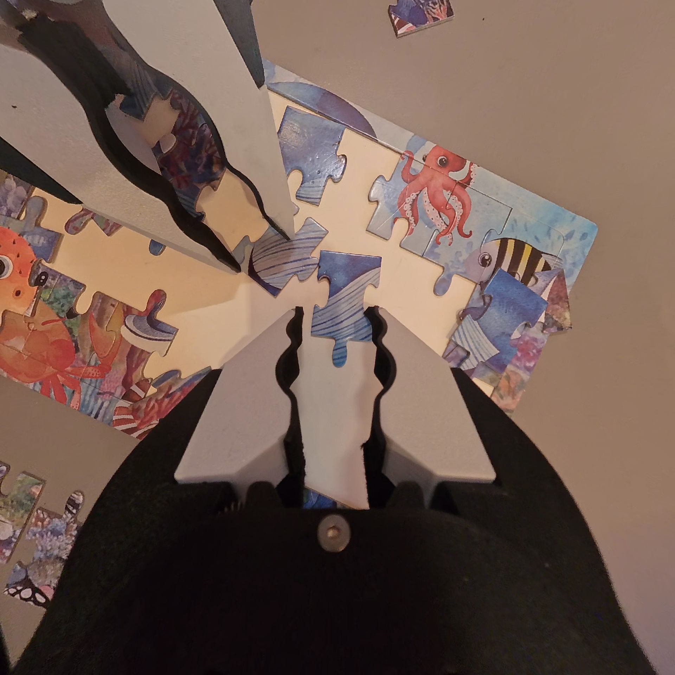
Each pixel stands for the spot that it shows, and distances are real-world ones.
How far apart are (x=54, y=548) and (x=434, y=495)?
207 millimetres

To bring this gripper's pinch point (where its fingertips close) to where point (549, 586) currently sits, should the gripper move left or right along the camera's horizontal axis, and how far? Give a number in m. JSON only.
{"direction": "right", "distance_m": 0.032}

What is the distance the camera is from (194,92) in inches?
3.37

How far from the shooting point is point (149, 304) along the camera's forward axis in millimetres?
154

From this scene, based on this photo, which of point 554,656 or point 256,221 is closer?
point 554,656

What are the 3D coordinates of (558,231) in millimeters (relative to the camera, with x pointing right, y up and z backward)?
(125, 60, -160)

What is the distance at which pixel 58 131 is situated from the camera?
3.24 inches

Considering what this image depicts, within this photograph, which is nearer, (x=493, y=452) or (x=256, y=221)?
(x=493, y=452)

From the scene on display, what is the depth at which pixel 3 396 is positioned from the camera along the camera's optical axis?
15.1 centimetres

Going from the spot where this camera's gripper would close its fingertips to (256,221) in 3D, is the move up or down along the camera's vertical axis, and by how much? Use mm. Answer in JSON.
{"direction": "up", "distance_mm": 49}

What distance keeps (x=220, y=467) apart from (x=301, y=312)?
0.300 feet

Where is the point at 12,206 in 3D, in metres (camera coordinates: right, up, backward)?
(-0.175, 0.070, -0.153)

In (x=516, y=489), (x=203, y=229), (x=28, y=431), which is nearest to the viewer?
(x=516, y=489)

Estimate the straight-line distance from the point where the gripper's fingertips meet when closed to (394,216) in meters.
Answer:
0.061

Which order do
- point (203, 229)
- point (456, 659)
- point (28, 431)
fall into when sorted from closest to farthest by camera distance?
point (456, 659)
point (203, 229)
point (28, 431)

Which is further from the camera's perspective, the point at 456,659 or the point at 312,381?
the point at 312,381

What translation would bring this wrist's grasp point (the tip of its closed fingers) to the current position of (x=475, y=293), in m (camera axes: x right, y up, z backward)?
(0.077, 0.010, -0.007)

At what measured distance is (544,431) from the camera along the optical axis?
15.7cm

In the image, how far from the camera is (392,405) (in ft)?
0.263

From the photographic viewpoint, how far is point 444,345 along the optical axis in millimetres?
158

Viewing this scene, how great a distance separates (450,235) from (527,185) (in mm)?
53

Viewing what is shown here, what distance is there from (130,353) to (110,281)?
41 mm

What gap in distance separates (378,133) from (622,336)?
0.585 feet

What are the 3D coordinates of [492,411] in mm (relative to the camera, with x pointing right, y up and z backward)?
(43, -21, -79)

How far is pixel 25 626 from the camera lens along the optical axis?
149 mm

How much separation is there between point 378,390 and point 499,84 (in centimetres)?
18.5

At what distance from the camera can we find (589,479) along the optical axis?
0.516 feet
